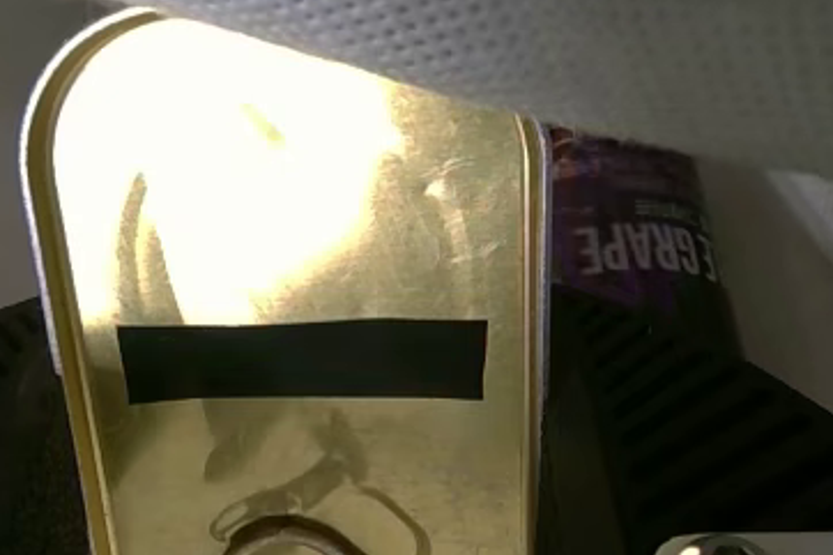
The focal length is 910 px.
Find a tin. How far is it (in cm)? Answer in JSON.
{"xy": [293, 245], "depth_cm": 9.5}
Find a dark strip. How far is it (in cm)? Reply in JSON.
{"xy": [431, 360], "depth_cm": 9.8}
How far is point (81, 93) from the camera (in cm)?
9.1
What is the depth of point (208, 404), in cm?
10.1
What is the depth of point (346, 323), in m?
0.10
